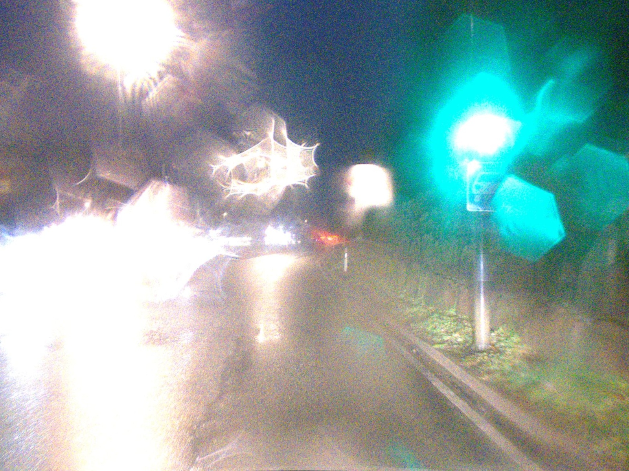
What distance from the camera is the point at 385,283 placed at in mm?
18542

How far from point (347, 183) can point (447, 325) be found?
13.3 m

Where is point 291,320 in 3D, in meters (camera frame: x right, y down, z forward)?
(-0.45, 1.56, 12.17)

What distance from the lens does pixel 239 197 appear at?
6859 cm

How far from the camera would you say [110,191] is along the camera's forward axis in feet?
242

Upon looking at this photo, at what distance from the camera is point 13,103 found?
16784mm

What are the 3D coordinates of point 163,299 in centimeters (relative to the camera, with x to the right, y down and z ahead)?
(-392, 158, 1640)

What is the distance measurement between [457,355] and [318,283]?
594 inches

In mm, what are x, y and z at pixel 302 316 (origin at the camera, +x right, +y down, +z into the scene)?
(-242, 1564, 12887)

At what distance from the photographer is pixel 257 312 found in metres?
13.6

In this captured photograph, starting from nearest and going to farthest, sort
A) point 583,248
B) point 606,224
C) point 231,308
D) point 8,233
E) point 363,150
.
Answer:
point 606,224
point 583,248
point 231,308
point 8,233
point 363,150

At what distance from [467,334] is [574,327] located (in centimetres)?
173

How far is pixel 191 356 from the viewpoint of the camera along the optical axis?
824 centimetres

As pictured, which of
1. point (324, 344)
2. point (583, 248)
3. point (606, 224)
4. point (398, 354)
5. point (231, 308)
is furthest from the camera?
point (231, 308)

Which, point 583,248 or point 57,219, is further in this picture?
point 57,219

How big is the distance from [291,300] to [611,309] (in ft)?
36.3

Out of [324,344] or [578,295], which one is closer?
[578,295]

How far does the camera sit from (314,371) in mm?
7553

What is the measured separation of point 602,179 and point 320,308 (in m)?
8.83

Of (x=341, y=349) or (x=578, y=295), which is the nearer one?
(x=578, y=295)

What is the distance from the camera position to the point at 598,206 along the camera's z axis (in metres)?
6.46

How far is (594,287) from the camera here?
6.47 metres

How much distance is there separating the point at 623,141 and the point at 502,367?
272 centimetres
